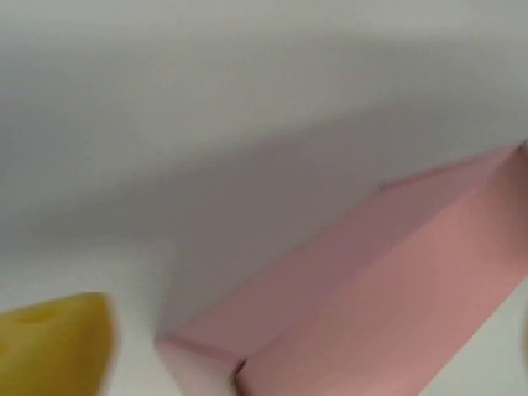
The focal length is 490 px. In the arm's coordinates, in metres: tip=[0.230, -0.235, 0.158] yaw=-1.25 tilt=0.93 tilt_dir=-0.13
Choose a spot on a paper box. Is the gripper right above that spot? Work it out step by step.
Paper box: at (328, 343)
Going straight down, the gripper lands at: (155, 316)
Gap right in the picture ≈ 0.028 m
Gap up in the picture ≈ -0.006 m
Picture right, in the arm's axes = (cos(yaw), sin(yaw)) = (cos(-1.25), sin(-1.25)) = (0.315, -0.949)
Picture up, in the arm's axes = (-sin(yaw), cos(yaw)) = (0.949, 0.315)
Move = gap right · picture right + gap up · picture up = 0.028 · (0.315, -0.949) + (-0.006) · (0.949, 0.315) = (0.003, -0.028) m
New position = tip + move = (0.230, -0.235) + (0.003, -0.028) = (0.233, -0.263) m
Distance to move = √(0.003² + (-0.028)²) = 0.028 m
Lined up (within 0.02 m)? 0.028 ≥ 0.02, so no
